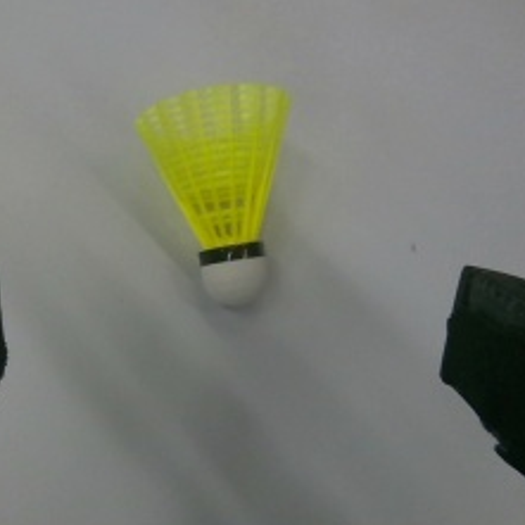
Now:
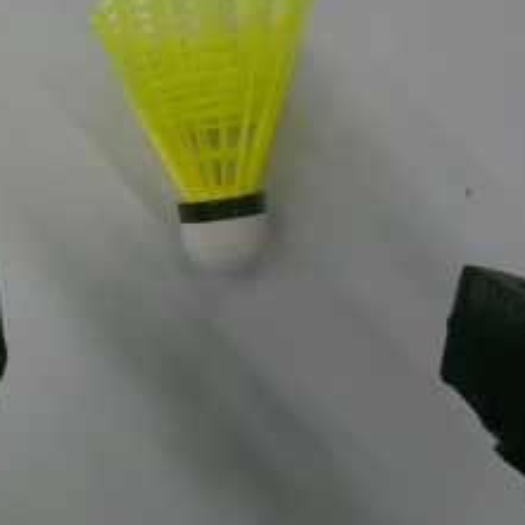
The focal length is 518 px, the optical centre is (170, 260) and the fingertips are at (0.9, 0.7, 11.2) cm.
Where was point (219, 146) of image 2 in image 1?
[230, 206]
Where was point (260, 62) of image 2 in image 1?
[258, 149]
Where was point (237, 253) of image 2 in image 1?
[246, 286]
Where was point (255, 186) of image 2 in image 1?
[257, 236]
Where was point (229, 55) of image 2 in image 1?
[238, 143]
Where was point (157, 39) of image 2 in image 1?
[187, 133]
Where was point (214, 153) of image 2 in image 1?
[227, 211]
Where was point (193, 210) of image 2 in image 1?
[211, 255]
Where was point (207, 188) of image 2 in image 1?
[222, 238]
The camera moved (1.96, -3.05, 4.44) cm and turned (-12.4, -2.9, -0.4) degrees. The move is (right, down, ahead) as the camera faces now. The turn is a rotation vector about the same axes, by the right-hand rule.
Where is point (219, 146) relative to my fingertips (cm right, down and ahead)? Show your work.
Match in image 1: (230, 206)
Lens distortion: small
With the camera's turn undone = (230, 206) rotated by (12.4, 2.9, 0.4) degrees = (261, 88)
Parallax in y = 88 − 146 = -58 px
Pixels from centre = 88 − 260 = -172 px
Depth = (focal length × move down − pixels from centre × move ahead) / parallax = (518 × (-3.05) − (-172) × 4.44) / (-58) = (-1579.9 − (-763.68)) / (-58) = -816.22 / (-58) = 14.1 cm
Right of the camera = (x − centre x) × depth / focal length = (219 − 170) × 14.1 / 518 = 1.3 cm
Down from the camera = (y − centre y) × depth / focal length = (146 − 260) × 14.1 / 518 = -3.1 cm
Offset = (right, down, depth) − fingertips = (1.3, -3.1, 14.1) − (0.9, 0.7, 11.2) = (0.4, -3.8, 2.9) cm
Would closing now pinch that exact spot? no
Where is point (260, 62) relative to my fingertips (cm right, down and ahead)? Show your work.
Match in image 1: (258, 149)
Lens distortion: small
With the camera's turn undone = (258, 149) rotated by (12.4, 2.9, 0.4) degrees = (294, 23)
Parallax in y = 23 − 62 = -39 px
Pixels from centre = 23 − 260 = -237 px
Depth = (focal length × move down − pixels from centre × move ahead) / parallax = (518 × (-3.05) − (-237) × 4.44) / (-39) = (-1579.9 − (-1052.28)) / (-39) = -527.62 / (-39) = 13.5 cm
Right of the camera = (x − centre x) × depth / focal length = (260 − 170) × 13.5 / 518 = 2.3 cm
Down from the camera = (y − centre y) × depth / focal length = (62 − 260) × 13.5 / 518 = -5.2 cm
Offset = (right, down, depth) − fingertips = (2.3, -5.2, 13.5) − (0.9, 0.7, 11.2) = (1.4, -5.9, 2.3) cm
Would closing now pinch that exact spot? no
